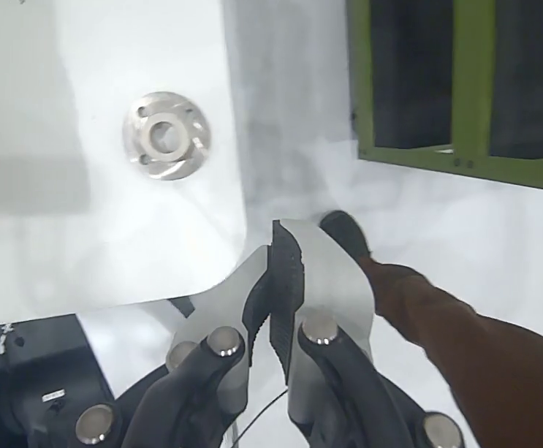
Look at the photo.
Can you see whether the flange near (164,136) or the point at (332,305) is farther from the camera?
Answer: the flange near (164,136)
The point at (67,395) vs the point at (484,164): is the first one nearer the camera?
Answer: no
Estimate how far from the lens the point at (170,426) is.
Answer: 65 mm
For this image, is the point at (308,149) less than 2000 mm away from the camera?
Answer: yes
Depth ordering question: the point at (4,254) in front of the point at (265,414) relative to the camera?
Answer: yes
Could you work out the distance between the point at (67,395) and the flange near (164,136)?
Answer: 656 mm
How far is the point at (265,414) located from the point at (170,426)?
Answer: 1110 mm
